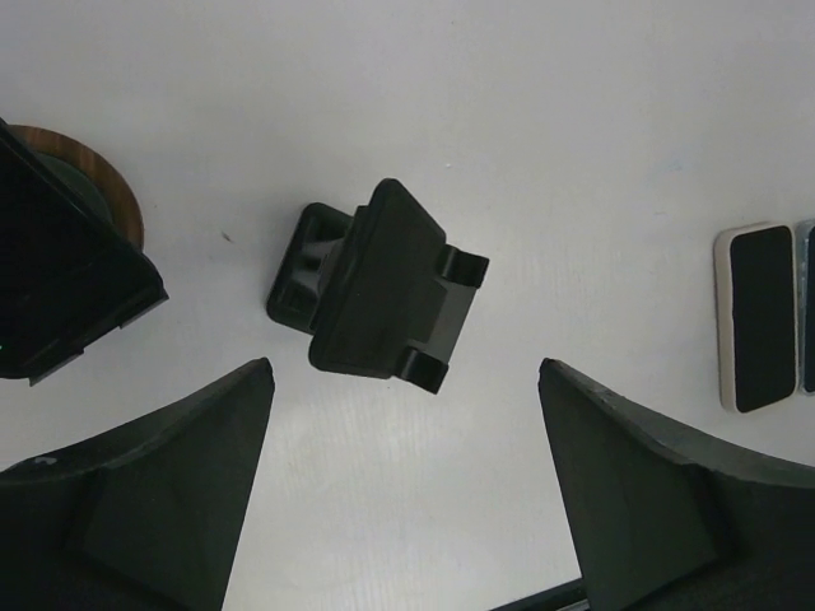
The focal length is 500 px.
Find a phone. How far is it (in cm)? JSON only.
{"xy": [754, 255], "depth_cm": 38.3}
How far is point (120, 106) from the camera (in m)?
0.240
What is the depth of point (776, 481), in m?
0.061
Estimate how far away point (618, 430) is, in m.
0.094
